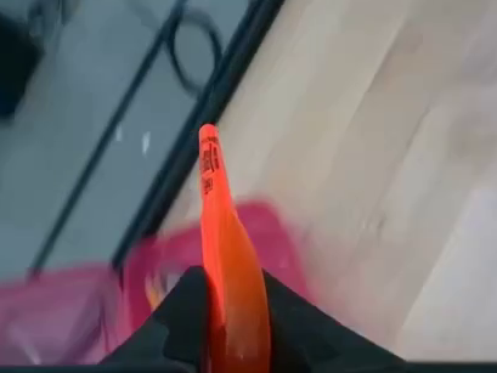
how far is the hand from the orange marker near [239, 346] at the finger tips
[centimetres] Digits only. 3
